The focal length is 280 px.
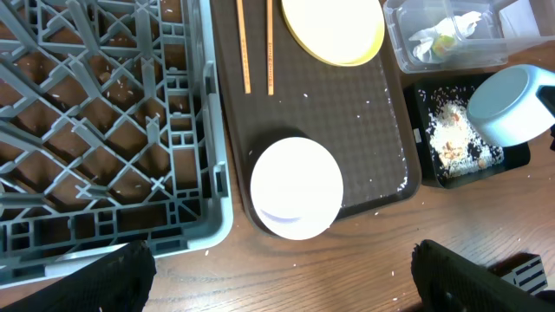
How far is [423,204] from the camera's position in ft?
1.54

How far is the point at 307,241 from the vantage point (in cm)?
38.0

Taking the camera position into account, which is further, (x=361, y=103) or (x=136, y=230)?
(x=361, y=103)

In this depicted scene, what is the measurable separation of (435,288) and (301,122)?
32.8 centimetres

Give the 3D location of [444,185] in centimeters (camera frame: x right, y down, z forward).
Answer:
(28.0, 4.9, 47.6)

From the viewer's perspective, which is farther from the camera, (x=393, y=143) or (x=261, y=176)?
(x=393, y=143)

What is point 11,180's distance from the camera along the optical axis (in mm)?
261

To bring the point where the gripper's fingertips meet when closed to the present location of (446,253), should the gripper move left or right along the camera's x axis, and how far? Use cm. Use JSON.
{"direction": "right", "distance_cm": 4.9}

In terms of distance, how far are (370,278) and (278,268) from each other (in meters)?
0.15

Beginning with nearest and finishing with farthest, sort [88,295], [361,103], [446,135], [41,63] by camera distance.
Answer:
[88,295] < [41,63] < [361,103] < [446,135]

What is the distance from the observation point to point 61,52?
295 millimetres

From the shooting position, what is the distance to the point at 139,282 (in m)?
0.09

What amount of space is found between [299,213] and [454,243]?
1.012 ft

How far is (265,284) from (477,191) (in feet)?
1.44

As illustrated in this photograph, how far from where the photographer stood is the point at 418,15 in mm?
512

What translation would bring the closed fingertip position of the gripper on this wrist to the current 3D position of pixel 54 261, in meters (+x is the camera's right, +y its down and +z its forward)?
(-0.173, 0.047, 0.119)

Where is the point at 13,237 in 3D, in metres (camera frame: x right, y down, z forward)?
(-0.241, 0.074, 0.253)

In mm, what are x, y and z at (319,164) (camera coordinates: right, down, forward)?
(51, 10, 361)

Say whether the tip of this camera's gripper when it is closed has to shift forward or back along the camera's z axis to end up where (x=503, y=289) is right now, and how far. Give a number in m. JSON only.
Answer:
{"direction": "back", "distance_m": 0.033}

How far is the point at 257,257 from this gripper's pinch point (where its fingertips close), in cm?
27.3

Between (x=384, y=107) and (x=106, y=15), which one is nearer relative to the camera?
(x=106, y=15)

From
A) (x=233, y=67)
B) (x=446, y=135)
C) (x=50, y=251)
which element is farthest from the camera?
(x=446, y=135)

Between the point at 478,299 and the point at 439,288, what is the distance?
1.6 centimetres

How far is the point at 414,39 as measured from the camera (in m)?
0.50

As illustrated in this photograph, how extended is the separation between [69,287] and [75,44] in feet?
1.06

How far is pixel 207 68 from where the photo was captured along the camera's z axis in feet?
0.87

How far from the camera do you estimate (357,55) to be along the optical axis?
0.45 metres
